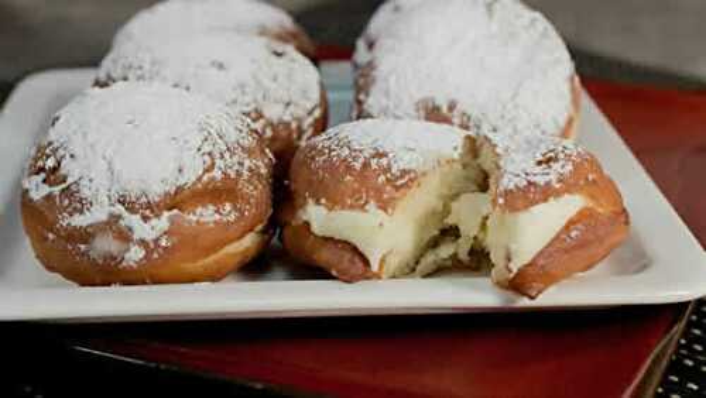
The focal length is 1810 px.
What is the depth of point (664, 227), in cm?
59.1
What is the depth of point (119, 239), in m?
0.559
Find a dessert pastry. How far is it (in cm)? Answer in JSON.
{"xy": [449, 205], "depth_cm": 58.4}
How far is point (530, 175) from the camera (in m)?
0.560
